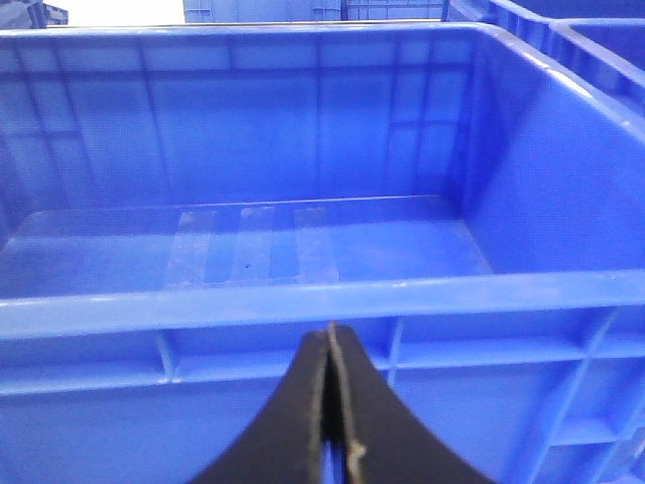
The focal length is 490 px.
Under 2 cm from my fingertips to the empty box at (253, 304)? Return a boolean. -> False
